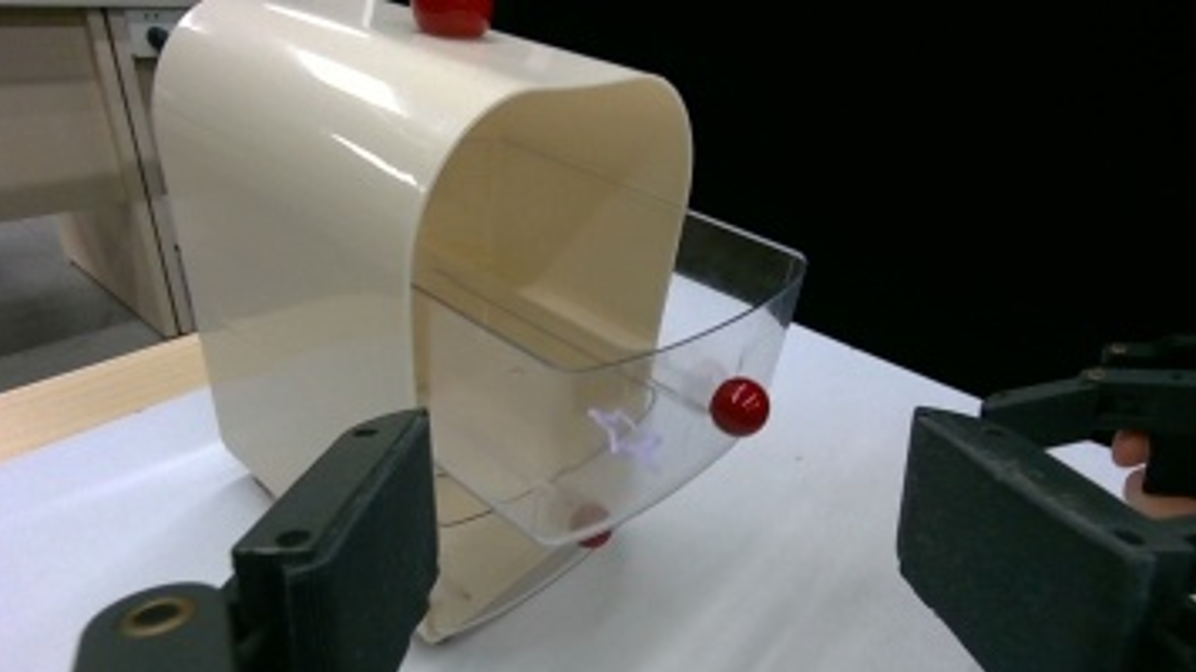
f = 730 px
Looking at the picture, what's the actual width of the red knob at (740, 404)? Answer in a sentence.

The red knob at (740, 404) measures 0.016 m across.

